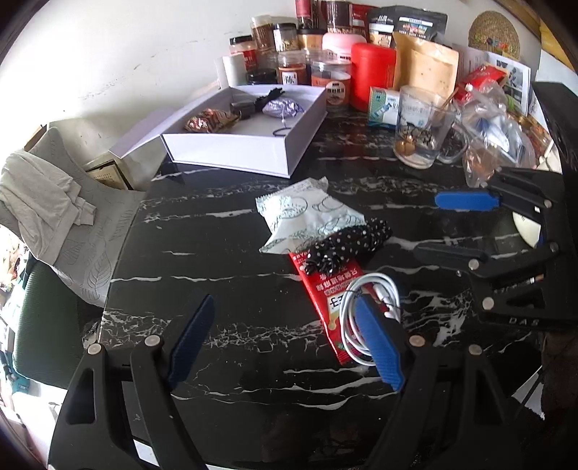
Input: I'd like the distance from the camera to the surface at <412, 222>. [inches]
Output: 9.4 in
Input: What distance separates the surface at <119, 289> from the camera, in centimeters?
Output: 21.7 cm
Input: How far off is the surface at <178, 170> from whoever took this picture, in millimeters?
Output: 344 mm
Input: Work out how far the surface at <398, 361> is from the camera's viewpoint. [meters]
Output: 0.065 m
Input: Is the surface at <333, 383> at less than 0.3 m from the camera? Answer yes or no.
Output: Yes
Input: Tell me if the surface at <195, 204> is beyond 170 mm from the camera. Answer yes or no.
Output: Yes
